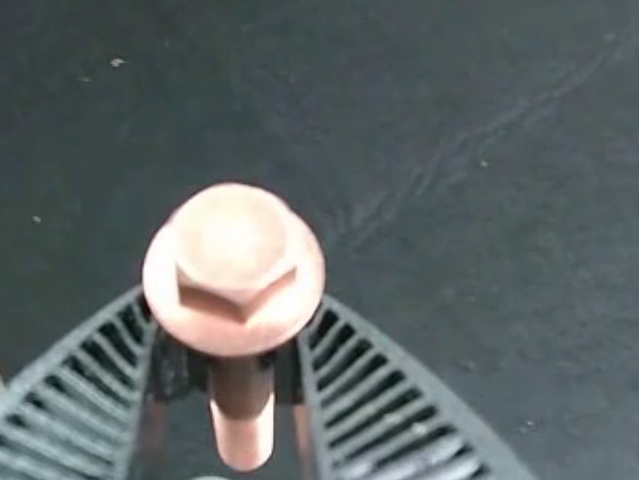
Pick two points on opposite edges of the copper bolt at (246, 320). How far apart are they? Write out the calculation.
Physical size ≈ 1.9 cm
Endpoints: (189, 348), (324, 284)
Size in pixels = √((324 - 189)² + (348 - 284)²) = 149 px
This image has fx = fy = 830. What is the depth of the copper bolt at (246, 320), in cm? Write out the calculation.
Distance = focal length × physical size / size in pixels = 830 × 1.9 / 149 = 10.6 cm
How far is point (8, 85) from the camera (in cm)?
38.3
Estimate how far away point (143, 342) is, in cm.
10.8
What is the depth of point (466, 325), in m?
0.347
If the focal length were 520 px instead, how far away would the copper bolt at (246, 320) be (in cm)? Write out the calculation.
Distance = focal length × physical size / size in pixels = 520 × 1.9 / 149 = 6.6 cm
